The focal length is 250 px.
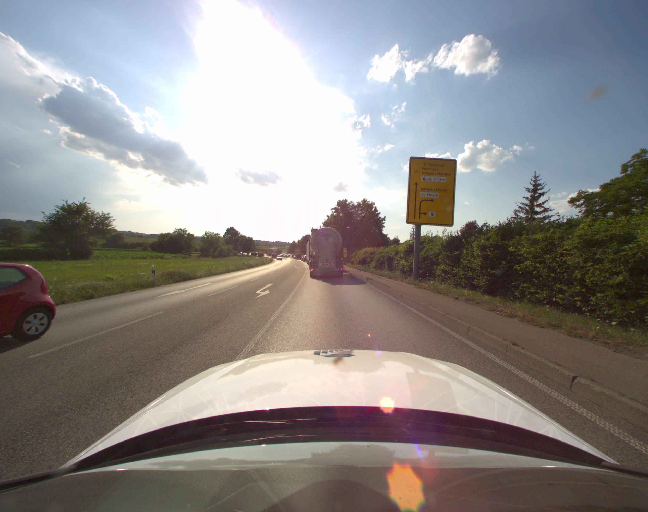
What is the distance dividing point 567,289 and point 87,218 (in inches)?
2154

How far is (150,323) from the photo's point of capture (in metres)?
5.80

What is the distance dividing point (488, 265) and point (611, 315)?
3359 mm

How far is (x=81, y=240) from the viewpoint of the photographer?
39288 mm

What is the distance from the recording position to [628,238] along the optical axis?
187 inches

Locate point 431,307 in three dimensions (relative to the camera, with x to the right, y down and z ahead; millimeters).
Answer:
(2859, 1352, 6452)

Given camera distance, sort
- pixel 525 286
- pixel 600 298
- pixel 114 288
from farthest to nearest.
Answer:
pixel 114 288 > pixel 525 286 > pixel 600 298

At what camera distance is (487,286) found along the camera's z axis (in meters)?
7.81

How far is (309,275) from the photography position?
2071 centimetres

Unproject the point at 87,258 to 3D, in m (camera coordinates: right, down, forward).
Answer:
(-36.64, 0.34, 39.51)

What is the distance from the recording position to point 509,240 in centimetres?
751

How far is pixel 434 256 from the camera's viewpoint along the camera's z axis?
11.8 metres

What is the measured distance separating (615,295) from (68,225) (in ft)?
177

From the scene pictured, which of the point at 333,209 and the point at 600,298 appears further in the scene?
the point at 333,209

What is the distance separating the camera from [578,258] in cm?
521

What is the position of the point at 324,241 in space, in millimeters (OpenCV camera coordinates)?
(44, -1040, 18369)

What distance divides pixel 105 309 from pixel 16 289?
312cm

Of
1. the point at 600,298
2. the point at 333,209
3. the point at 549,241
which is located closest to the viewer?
the point at 600,298

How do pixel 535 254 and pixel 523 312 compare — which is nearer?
pixel 523 312

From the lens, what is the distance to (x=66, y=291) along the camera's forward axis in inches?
211

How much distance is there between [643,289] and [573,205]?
37.0 metres

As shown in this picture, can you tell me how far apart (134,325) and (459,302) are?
8401 millimetres
